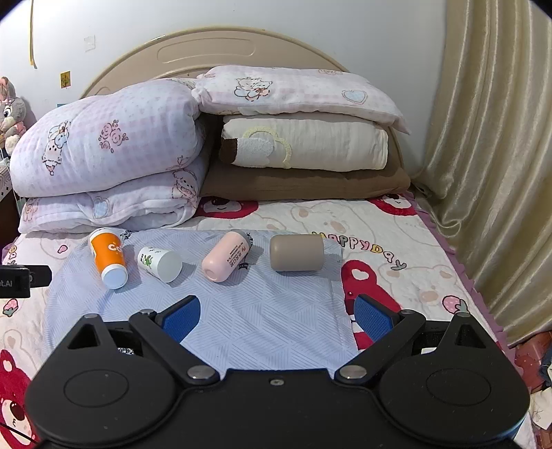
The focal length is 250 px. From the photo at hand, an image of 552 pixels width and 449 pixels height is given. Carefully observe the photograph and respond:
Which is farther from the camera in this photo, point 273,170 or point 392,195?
point 392,195

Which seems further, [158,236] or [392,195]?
[392,195]

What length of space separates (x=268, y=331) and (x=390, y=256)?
0.379m

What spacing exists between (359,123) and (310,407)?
29.52 inches

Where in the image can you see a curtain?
[493, 155]

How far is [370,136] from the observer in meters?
0.661

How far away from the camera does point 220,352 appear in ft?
1.301

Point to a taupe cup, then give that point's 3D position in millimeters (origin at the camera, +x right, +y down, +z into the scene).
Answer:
(297,253), at (41, 24, 505)

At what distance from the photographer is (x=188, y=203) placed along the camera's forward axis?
0.643 m

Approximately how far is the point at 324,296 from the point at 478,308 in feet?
1.321

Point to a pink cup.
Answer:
[226,256]

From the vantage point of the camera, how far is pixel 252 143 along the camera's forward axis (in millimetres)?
636

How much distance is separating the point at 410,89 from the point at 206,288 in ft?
4.041

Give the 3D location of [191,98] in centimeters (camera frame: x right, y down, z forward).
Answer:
(-20.8, -35.2, 54.3)

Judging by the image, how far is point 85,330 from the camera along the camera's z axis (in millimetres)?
68

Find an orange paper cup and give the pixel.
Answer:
(108, 258)

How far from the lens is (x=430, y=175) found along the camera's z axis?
3.532ft

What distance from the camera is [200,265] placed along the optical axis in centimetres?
54.6

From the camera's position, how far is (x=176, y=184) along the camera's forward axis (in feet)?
2.037

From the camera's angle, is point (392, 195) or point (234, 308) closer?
point (234, 308)

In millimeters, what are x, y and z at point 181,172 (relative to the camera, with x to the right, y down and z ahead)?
(-256, -185, 649)
